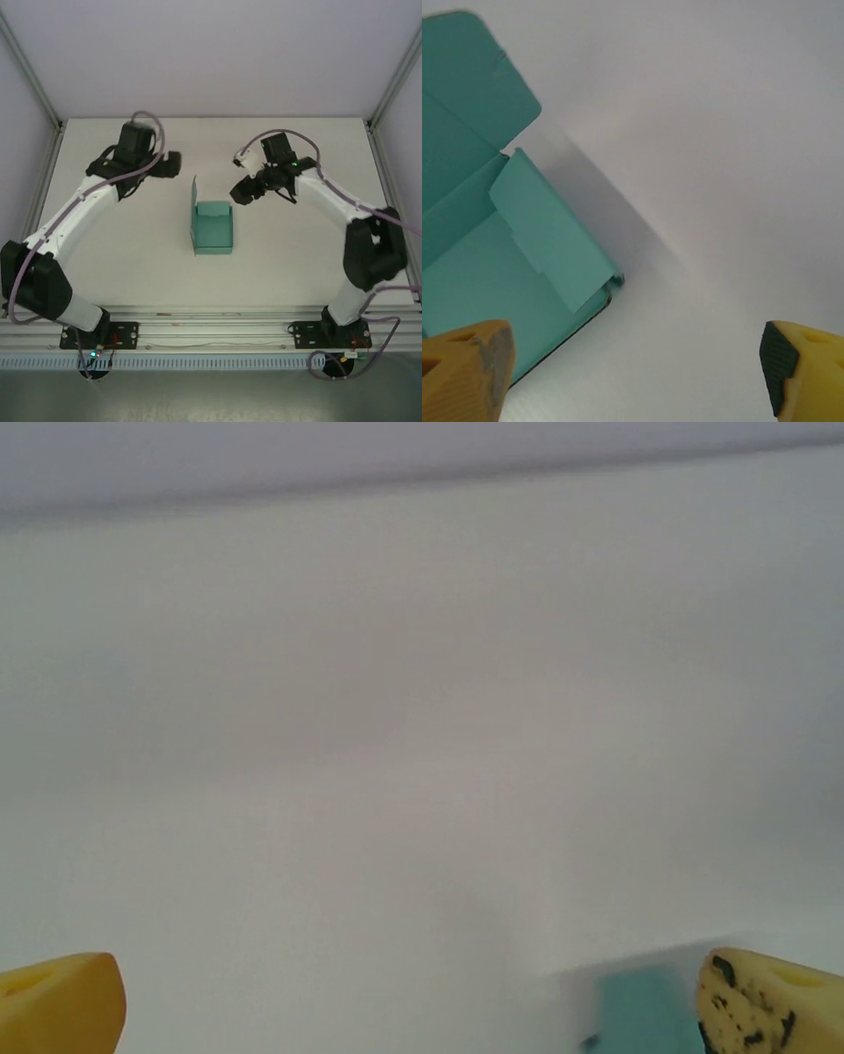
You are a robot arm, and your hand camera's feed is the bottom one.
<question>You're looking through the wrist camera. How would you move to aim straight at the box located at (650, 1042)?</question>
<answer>Move 12.7 centimeters right and 18.7 centimeters down to align with the box located at (650, 1042).</answer>
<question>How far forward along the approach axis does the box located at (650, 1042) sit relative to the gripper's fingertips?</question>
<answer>About 13.6 centimeters along the axis.</answer>
